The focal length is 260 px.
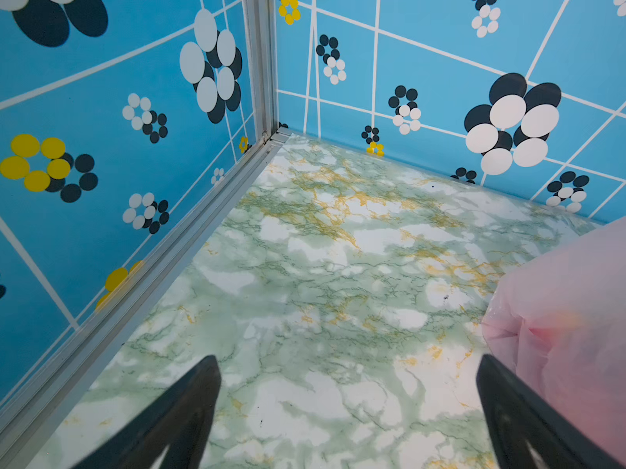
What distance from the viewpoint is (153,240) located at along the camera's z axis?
403 mm

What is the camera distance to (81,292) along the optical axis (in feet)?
1.068

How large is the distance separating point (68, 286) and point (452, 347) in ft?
1.360

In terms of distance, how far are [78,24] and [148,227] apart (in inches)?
8.38

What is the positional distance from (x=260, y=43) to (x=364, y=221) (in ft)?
1.134

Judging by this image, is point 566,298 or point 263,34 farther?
point 263,34

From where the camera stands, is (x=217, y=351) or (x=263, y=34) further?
(x=263, y=34)

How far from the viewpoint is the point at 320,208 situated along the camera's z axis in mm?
414

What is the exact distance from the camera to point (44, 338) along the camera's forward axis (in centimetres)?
30.5

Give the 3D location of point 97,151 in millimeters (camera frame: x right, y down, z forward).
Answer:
(-212, -79, 290)

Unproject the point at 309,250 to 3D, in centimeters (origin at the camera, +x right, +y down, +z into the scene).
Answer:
(-0.1, 1.8, 36.4)

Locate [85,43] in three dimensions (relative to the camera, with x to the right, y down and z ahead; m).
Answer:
(-0.196, -0.157, 0.249)

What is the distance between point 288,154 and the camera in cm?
49.1

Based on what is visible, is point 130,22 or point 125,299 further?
point 125,299

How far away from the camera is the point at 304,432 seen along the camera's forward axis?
0.245 metres

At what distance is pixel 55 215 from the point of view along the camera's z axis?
0.276 m

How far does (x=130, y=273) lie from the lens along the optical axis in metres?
0.381

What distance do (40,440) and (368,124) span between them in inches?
21.68

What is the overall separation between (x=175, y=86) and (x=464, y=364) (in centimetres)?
46.8

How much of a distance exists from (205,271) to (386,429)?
0.252m

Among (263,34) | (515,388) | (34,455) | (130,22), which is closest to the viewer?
(515,388)

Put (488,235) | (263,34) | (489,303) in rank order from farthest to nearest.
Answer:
(263,34) → (488,235) → (489,303)

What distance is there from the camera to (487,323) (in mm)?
304
